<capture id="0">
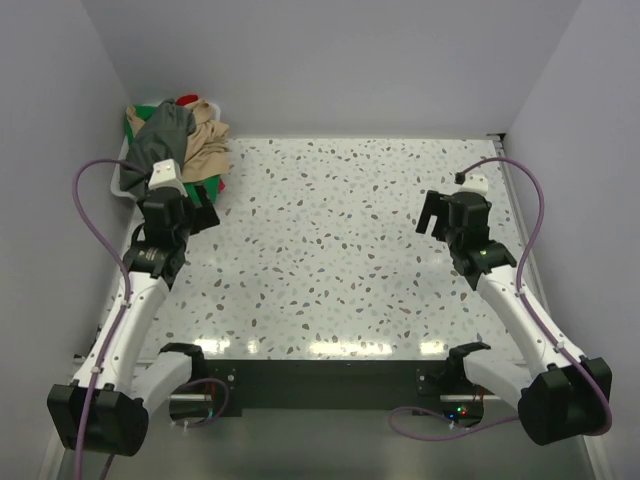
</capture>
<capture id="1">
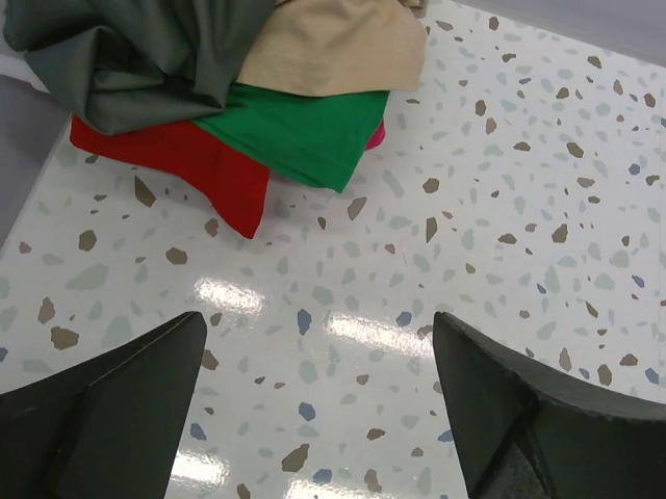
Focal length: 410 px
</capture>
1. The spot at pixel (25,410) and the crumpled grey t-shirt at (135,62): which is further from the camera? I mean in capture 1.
crumpled grey t-shirt at (135,62)
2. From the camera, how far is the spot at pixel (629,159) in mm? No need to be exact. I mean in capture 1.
441
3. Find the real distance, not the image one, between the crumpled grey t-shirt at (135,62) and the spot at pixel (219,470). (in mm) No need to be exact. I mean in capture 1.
296
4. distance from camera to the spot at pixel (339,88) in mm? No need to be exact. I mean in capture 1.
275
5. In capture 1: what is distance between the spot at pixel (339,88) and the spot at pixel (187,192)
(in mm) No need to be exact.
174
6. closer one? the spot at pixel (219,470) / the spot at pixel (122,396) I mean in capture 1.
spot at pixel (122,396)
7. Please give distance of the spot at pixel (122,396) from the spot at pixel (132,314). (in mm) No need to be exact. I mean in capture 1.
271
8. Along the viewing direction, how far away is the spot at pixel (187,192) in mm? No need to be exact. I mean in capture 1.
365
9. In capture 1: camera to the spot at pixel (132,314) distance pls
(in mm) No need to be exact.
332
